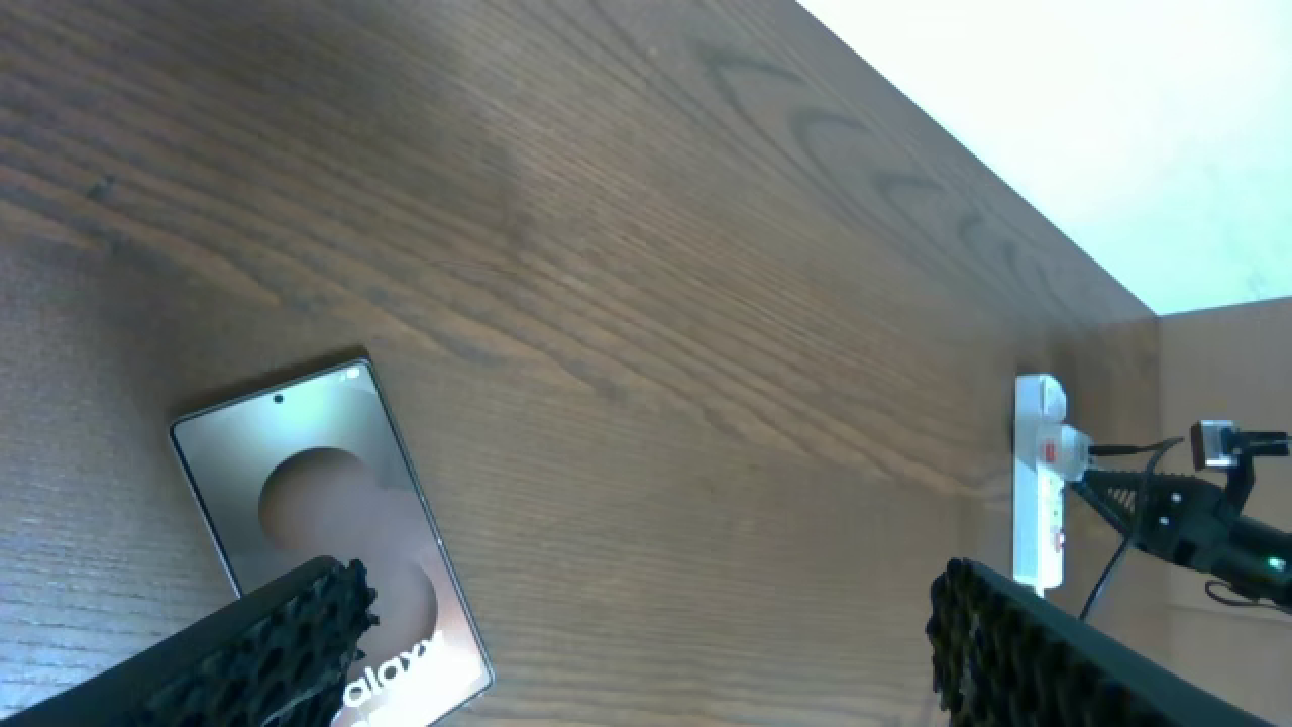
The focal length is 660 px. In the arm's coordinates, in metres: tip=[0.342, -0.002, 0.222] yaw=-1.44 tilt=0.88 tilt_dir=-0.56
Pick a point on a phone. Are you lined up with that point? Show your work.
Phone: pixel (293, 453)
Where the gripper would land, going straight down: (317, 518)
Gap right in the image ≈ -0.012 m
Gap up in the image ≈ 0.027 m
Image right, in the arm's axes = (cos(yaw), sin(yaw)) = (cos(-1.44), sin(-1.44)) = (0.130, -0.991)
Image up, in the arm's axes = (-sin(yaw), cos(yaw)) = (0.991, 0.130)
Move = gap right · image right + gap up · image up = -0.012 · (0.130, -0.991) + 0.027 · (0.991, 0.130) = (0.025, 0.015) m
Target = tip + move = (0.342, -0.002) + (0.025, 0.015) = (0.367, 0.013) m
Distance to move = √(0.025² + 0.015²) = 0.029 m
Lined up (within 0.02 m)? 0.029 ≥ 0.02, so no
